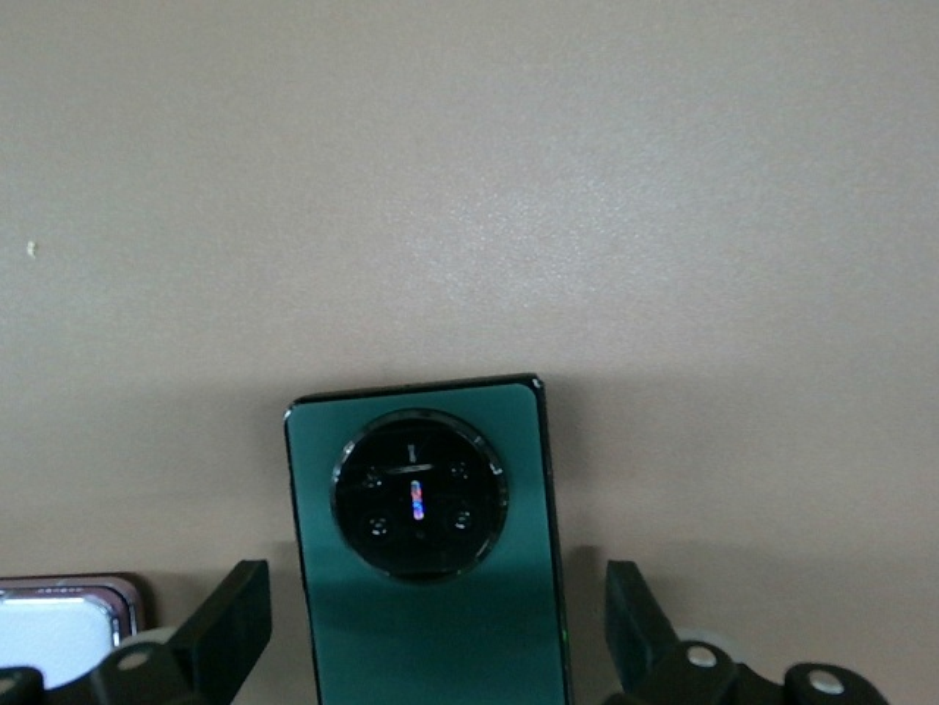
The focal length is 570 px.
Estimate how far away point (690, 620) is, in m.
0.161
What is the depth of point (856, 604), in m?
0.158
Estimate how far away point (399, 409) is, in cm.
14.9
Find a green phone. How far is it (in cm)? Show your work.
Position in the image: (426, 552)
Edge pixels: (301, 562), (556, 538)
Apparent size = √((556 - 301)² + (562 - 538)²) = 256 px
Physical size ≈ 6.9 cm
Distance from the camera = focal length × physical size / apparent size = 570 × 6.9 / 256 = 15.4 cm
